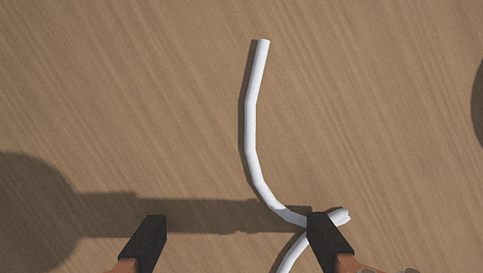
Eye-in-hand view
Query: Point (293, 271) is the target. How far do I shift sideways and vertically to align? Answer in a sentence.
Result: Depth aside, aligning with point (293, 271) needs a move of 1.3 in to the right and 1.2 in down.
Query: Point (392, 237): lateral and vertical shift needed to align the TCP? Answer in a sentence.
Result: Aiming the tool tip at point (392, 237) without moving forward requires 3.5 in to the right and 0.4 in down.
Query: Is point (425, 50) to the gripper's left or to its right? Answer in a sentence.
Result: To line up with point (425, 50), the gripper must shift right.
